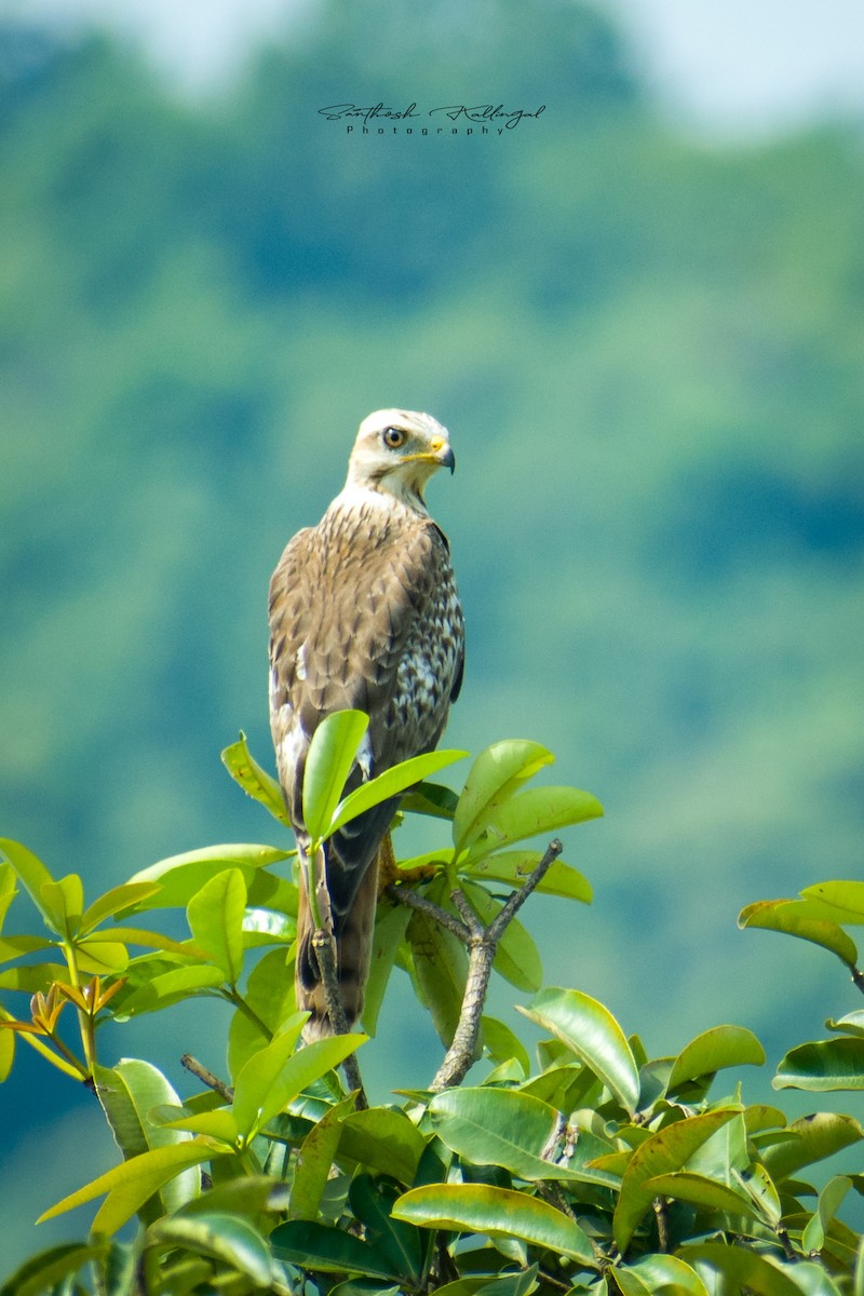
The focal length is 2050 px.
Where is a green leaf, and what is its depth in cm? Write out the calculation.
Position in the image: (494, 1217)
Opposite edges: (403, 1197), (586, 1238)
Apparent span = sqrt((586 - 403)^2 + (1238 - 1197)^2) = 188 px
Real span ≈ 11.6 cm
Distance = focal length * real span / apparent span = 2050 * 11.6 / 188 = 126.5 cm
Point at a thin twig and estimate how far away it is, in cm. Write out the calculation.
Position in the image: (332, 977)
Opposite edges: (319, 850), (358, 1107)
Apparent span = sqrt((358 - 319)^2 + (1107 - 850)^2) = 260 px
Real span ≈ 16.9 cm
Distance = focal length * real span / apparent span = 2050 * 16.9 / 260 = 133.2 cm
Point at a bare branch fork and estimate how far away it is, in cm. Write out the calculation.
Position in the image: (475, 959)
Opposite edges: (436, 1091), (556, 837)
Apparent span = sqrt((556 - 436)^2 + (1091 - 837)^2) = 281 px
Real span ≈ 20.1 cm
Distance = focal length * real span / apparent span = 2050 * 20.1 / 281 = 146.6 cm
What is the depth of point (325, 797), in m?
1.384
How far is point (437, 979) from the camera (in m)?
1.789
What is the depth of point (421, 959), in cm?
180.5
